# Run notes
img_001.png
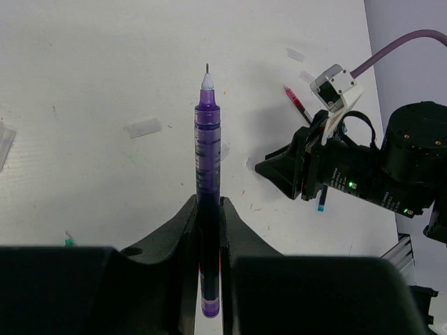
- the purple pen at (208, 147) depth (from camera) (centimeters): 10
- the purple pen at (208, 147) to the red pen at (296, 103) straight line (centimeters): 43
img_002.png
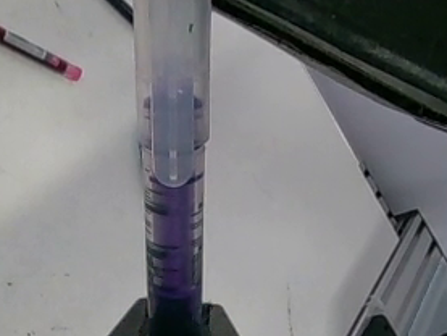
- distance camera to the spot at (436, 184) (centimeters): 75
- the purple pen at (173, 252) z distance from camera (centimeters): 11
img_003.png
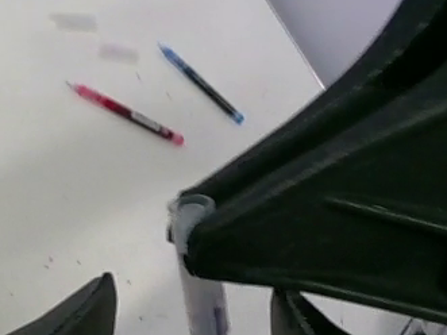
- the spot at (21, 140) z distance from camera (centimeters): 43
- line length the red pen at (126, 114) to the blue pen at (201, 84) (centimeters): 12
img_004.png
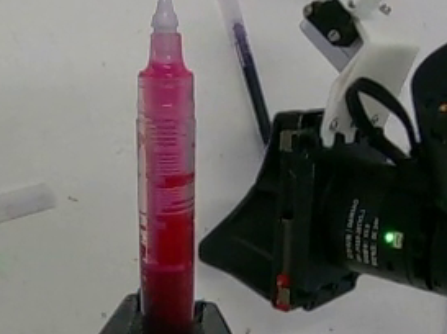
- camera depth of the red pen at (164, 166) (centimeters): 10
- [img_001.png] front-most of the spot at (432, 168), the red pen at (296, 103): spot at (432, 168)
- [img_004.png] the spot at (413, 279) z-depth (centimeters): 29
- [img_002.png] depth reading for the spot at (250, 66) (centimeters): 62
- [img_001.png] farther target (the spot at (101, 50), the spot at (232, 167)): spot at (232, 167)
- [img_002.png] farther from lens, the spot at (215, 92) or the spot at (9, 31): spot at (215, 92)
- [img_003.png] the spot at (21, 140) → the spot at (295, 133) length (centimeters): 34
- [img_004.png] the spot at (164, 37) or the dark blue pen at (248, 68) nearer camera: spot at (164, 37)
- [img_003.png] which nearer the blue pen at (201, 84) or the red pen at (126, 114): red pen
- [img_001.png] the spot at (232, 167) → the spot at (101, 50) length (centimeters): 22
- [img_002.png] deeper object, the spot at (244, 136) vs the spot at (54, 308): spot at (244, 136)
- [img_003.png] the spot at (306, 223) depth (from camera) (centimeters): 13
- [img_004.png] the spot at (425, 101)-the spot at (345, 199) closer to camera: spot at (425, 101)
